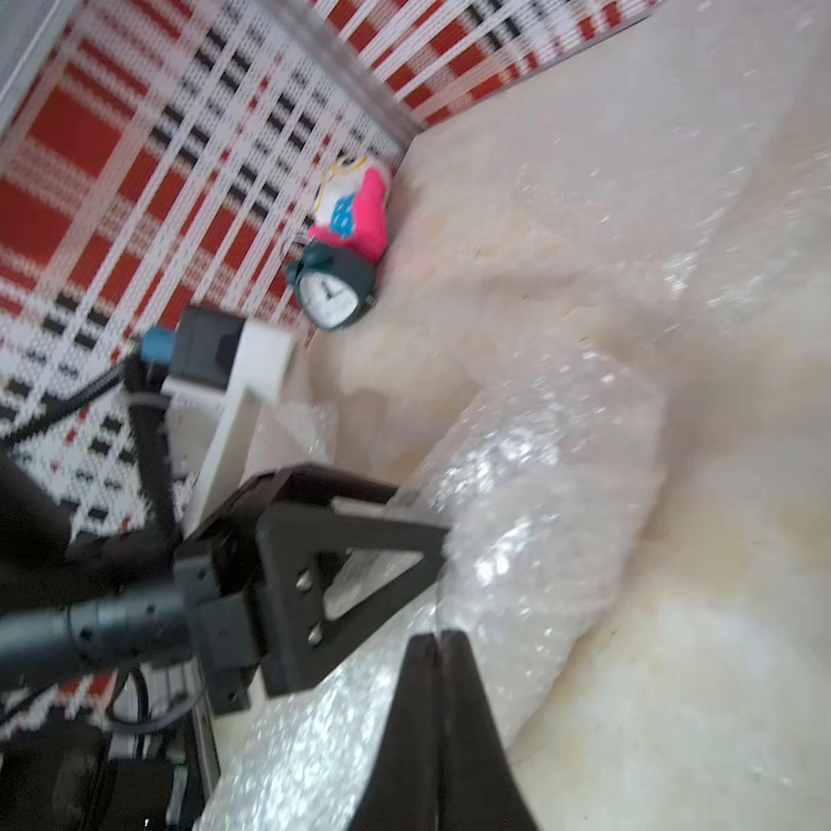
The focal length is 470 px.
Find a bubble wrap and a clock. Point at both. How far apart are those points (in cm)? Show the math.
Bubble wrap: at (542, 474), depth ≈ 19.0 cm
Clock: at (329, 278), depth ≈ 53.8 cm
Offset in the image plane ≈ 23.3 cm
Depth offset = 53.8 - 19.0 = 34.8 cm
Total distance = sqrt(offset in the image plane^2 + depth offset^2) = sqrt(23.3^2 + 34.8^2) = 41.9 cm
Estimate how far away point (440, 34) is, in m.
0.574
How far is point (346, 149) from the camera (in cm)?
72.0
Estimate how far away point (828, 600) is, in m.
0.167
